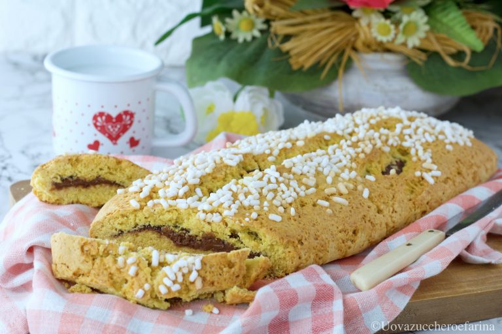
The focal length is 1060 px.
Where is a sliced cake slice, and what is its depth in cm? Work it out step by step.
Location: (153, 271)
Edges: (53, 261), (261, 277)
Size in the image = √((261 − 53)² + (277 − 261)²) = 209 px
Actual size ≈ 11.0 cm
Depth = focal length × actual size ÷ size in the image = 1060 × 11.0 ÷ 209 = 55.8 cm
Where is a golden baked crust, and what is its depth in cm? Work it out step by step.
Location: (305, 190)
Edges: (93, 226), (495, 157)
Size in the image = √((495 − 93)² + (226 − 157)²) = 408 px
Actual size ≈ 24.2 cm
Depth = focal length × actual size ÷ size in the image = 1060 × 24.2 ÷ 408 = 62.9 cm
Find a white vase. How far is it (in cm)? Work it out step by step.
Location: (372, 90)
Edges: (282, 94), (456, 96)
Size in the image = √((456 − 282)² + (96 − 94)²) = 174 px
Actual size ≈ 13.2 cm
Depth = focal length × actual size ÷ size in the image = 1060 × 13.2 ÷ 174 = 80.4 cm
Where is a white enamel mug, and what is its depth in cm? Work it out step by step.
Location: (110, 100)
Edges: (53, 86), (195, 122)
Size in the image = √((195 − 53)² + (122 − 86)²) = 146 px
Actual size ≈ 10.2 cm
Depth = focal length × actual size ÷ size in the image = 1060 × 10.2 ÷ 146 = 74.1 cm
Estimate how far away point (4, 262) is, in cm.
58.4
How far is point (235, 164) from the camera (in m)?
0.632
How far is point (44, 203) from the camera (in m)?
0.637
